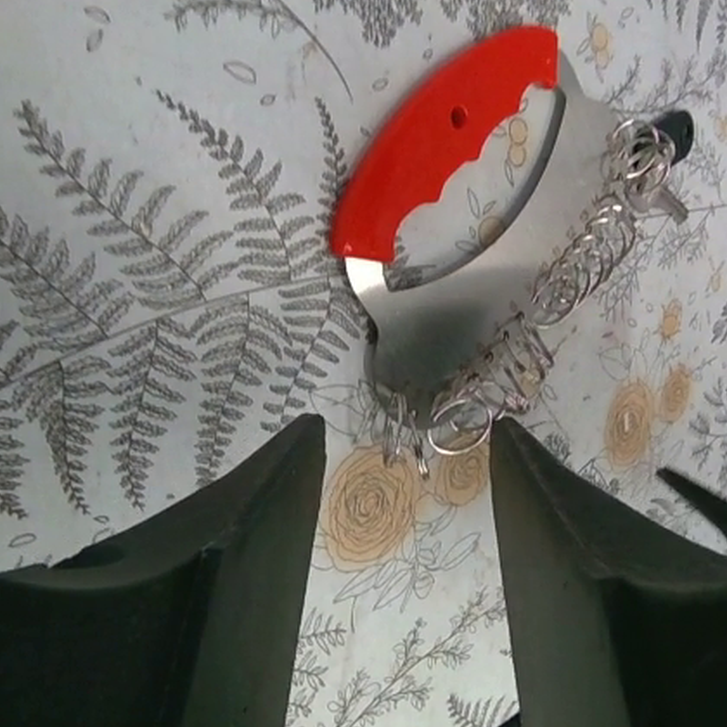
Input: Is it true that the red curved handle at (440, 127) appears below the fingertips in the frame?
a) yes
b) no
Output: b)
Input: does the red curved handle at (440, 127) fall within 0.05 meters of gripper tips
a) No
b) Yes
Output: a)
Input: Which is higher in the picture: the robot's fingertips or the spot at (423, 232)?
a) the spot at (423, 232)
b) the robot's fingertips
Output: a)
